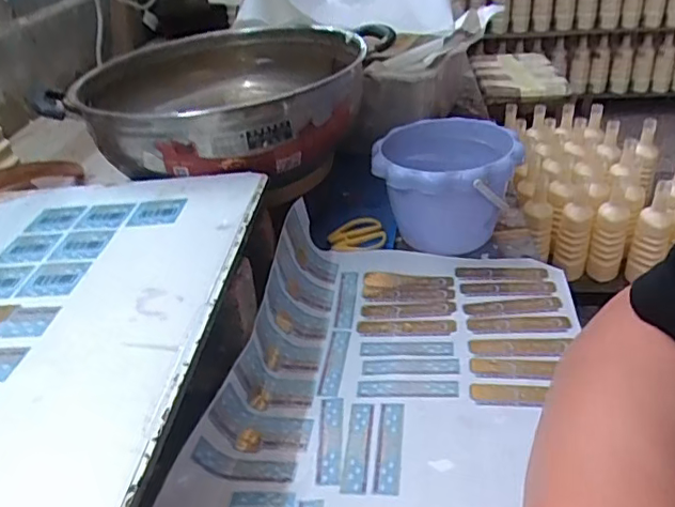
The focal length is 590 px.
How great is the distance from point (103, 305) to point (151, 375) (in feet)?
0.31

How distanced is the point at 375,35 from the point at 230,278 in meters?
0.39

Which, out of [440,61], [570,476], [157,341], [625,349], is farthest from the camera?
[440,61]

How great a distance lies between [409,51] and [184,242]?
0.46m

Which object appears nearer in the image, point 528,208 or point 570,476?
point 570,476

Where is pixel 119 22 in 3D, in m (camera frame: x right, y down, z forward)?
(-0.421, -0.443, 1.144)

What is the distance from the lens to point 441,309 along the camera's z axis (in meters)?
0.59

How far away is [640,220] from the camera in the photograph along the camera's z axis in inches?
54.81

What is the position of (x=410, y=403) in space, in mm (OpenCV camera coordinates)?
(60, 122, 484)

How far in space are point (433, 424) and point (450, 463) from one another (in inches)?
1.46

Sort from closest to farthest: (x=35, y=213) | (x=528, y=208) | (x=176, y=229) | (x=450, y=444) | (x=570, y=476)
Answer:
1. (x=570, y=476)
2. (x=450, y=444)
3. (x=176, y=229)
4. (x=35, y=213)
5. (x=528, y=208)

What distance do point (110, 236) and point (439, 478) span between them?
33.0 centimetres

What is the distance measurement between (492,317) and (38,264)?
40.3 centimetres

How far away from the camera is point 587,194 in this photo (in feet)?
5.08

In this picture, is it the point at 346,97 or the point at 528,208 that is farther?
the point at 528,208

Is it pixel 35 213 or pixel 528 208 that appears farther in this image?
pixel 528 208

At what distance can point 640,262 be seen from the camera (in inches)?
54.78

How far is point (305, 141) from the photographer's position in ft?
1.94

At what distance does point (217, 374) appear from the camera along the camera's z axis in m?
0.49

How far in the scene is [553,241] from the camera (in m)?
1.55

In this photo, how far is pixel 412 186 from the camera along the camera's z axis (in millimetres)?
590

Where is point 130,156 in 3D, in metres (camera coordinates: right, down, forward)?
(-0.211, -0.099, 0.606)

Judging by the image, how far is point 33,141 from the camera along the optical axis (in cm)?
108.7
